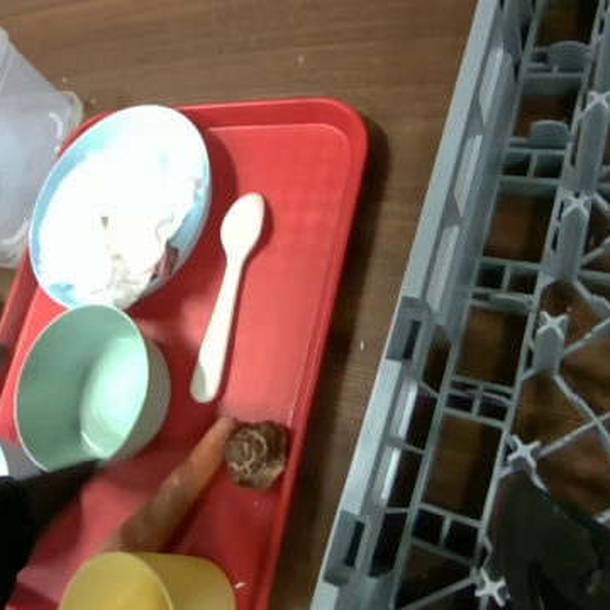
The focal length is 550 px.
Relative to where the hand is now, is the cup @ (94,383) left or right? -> It's left for the cup @ (94,383).
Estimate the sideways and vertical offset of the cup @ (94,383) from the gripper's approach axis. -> It's 12.7 cm left and 15.4 cm down.
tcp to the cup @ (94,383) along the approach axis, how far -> Roughly 27.8 cm ahead of the tips.
